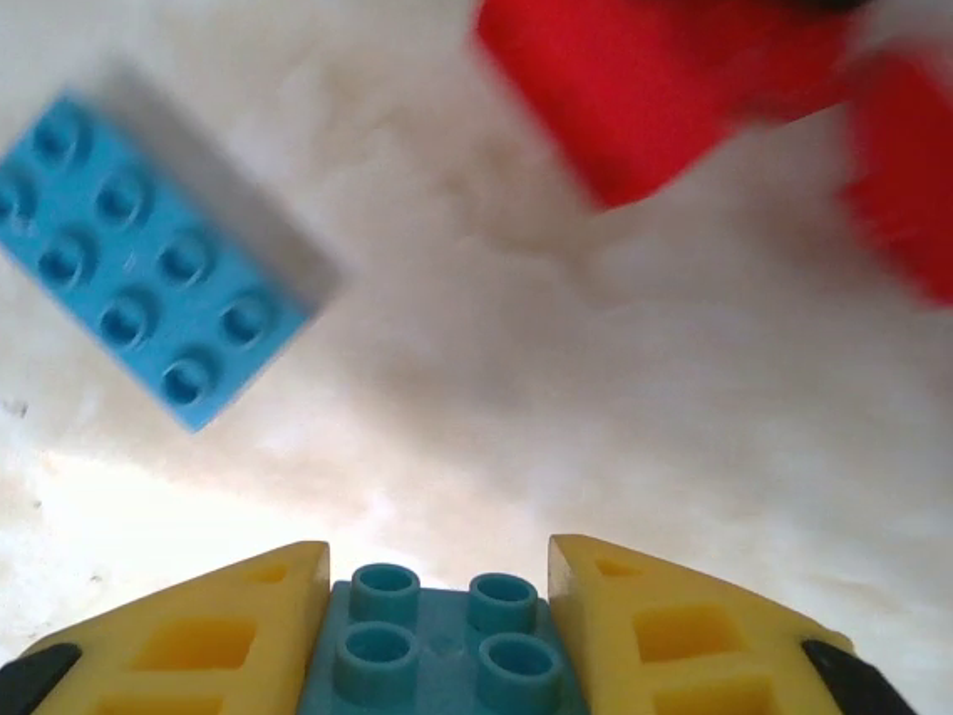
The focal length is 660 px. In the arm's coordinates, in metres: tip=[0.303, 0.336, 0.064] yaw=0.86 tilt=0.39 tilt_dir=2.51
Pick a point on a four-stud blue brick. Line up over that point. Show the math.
Four-stud blue brick: pixel (443, 643)
Going straight down, the gripper lands at: (421, 572)
Offset right in the image ≈ 0.003 m
Offset up in the image ≈ -0.001 m
Image right, in the arm's axes = (cos(yaw), sin(yaw)) = (cos(0.86), sin(0.86)) = (0.652, 0.758)
Image up, in the arm's axes = (-sin(yaw), cos(yaw)) = (-0.758, 0.652)
Move = offset right · image right + offset up · image up = 0.003 · (0.652, 0.758) + (-0.001) · (-0.758, 0.652) = (0.003, 0.002) m
Goal = tip + move = (0.303, 0.336) + (0.003, 0.002) = (0.306, 0.338) m
Distance to move = √(0.003² + 0.002²) = 0.004 m
Lined up before the move (within 0.02 m)? 0.004 < 0.02, so yes
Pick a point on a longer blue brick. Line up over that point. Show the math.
Longer blue brick: pixel (151, 265)
Going straight down, the gripper lands at: (421, 572)
Offset right in the image ≈ -0.052 m
Offset up in the image ≈ 0.045 m
Image right, in the arm's axes = (cos(yaw), sin(yaw)) = (cos(0.86), sin(0.86)) = (0.652, 0.758)
Image up, in the arm's axes = (-sin(yaw), cos(yaw)) = (-0.758, 0.652)
Move = offset right · image right + offset up · image up = -0.052 · (0.652, 0.758) + 0.045 · (-0.758, 0.652) = (-0.068, -0.010) m
Goal = tip + move = (0.303, 0.336) + (-0.068, -0.010) = (0.235, 0.326) m
Distance to move = √((-0.068)² + (-0.010)²) = 0.069 m
Lined up before the move (within 0.02 m)? 0.069 ≥ 0.02, so no
